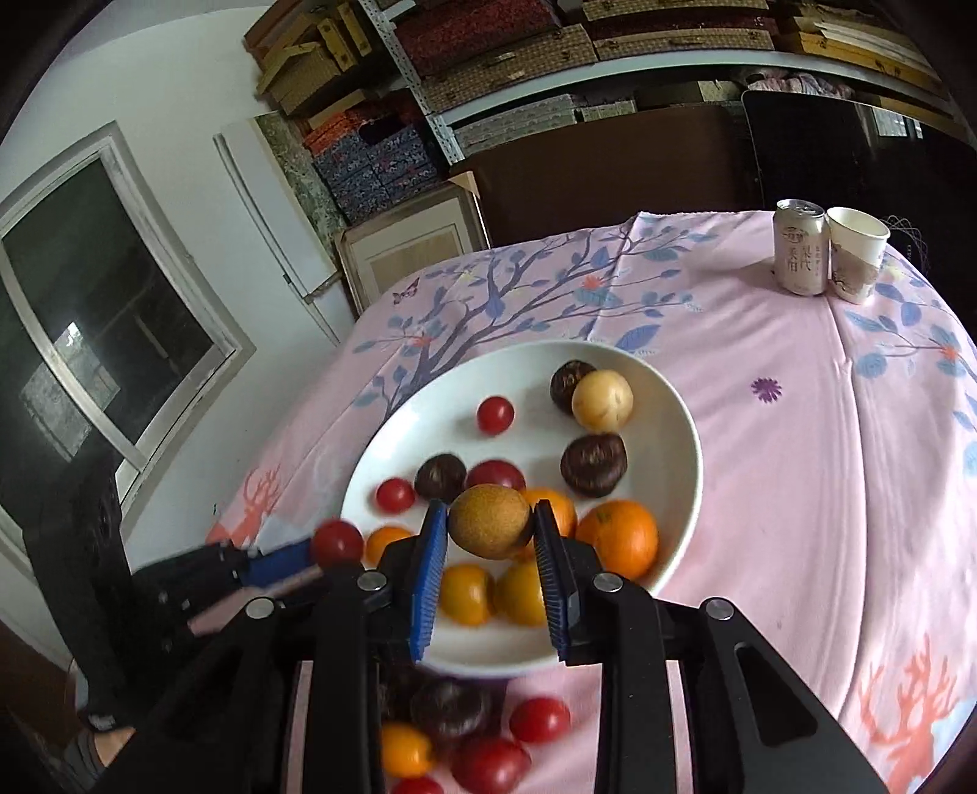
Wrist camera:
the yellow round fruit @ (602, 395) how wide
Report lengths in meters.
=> 0.042 m
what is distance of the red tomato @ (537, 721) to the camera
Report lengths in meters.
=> 0.135 m
